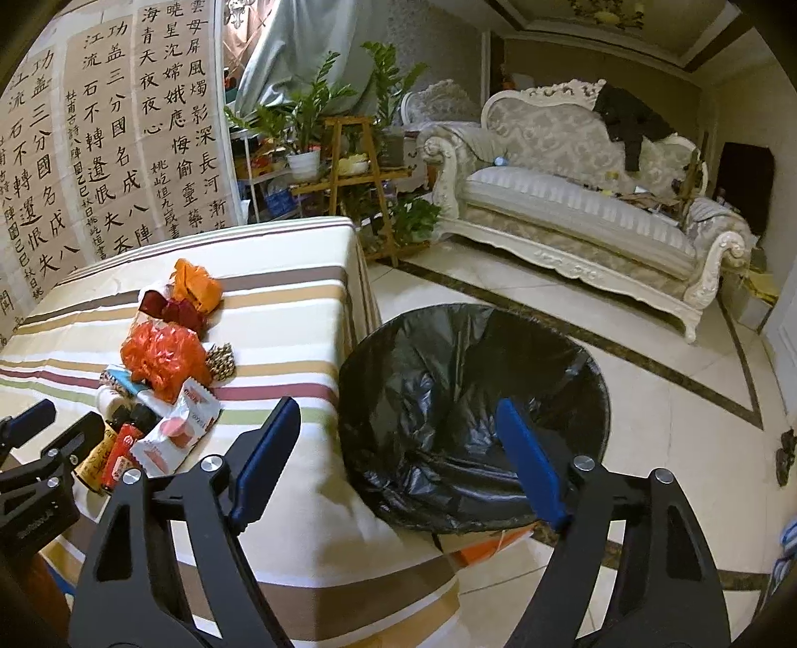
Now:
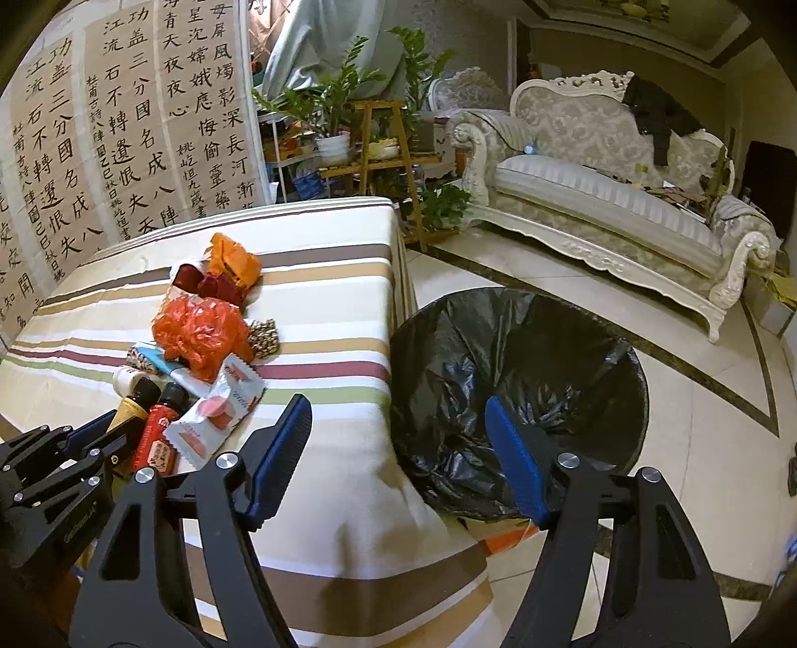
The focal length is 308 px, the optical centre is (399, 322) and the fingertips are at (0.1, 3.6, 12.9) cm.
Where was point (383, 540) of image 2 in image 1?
[324, 552]
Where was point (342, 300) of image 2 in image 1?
[295, 323]
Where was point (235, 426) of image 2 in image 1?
[194, 445]
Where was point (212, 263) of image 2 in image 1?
[176, 288]
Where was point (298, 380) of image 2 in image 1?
[252, 401]
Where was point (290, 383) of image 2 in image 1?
[245, 404]
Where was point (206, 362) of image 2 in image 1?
[167, 384]
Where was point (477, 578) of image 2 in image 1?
[439, 589]
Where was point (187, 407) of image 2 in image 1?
[151, 427]
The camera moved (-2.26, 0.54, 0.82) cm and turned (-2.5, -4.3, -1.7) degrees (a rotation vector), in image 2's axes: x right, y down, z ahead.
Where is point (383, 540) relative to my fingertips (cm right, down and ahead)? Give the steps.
In image 1: (324, 552)
Lens distortion: too large to triangulate
Depth by eye ≈ 11.6 cm
Right of the camera ≈ -0.8 cm
Down from the camera ≈ 10.1 cm
From the fingertips = (right, down, depth) - fingertips = (-0.8, 10.1, 11.6) - (0.1, 3.6, 12.9) = (-0.9, 6.5, -1.3) cm
If I closed now, would that point be between the fingertips? no
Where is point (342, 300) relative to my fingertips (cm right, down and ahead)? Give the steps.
In image 1: (295, 323)
Lens distortion: too large to triangulate
Depth by eye ≈ 24.3 cm
Right of the camera = (x - centre x) * depth / focal length = (342 - 399) * 24.3 / 308 = -4.5 cm
Down from the camera = (y - centre y) * depth / focal length = (300 - 322) * 24.3 / 308 = -1.7 cm
From the fingertips = (right, down, depth) - fingertips = (-4.5, -1.7, 24.3) - (0.1, 3.6, 12.9) = (-4.6, -5.3, 11.4) cm
If I closed now, would that point be between the fingertips? no
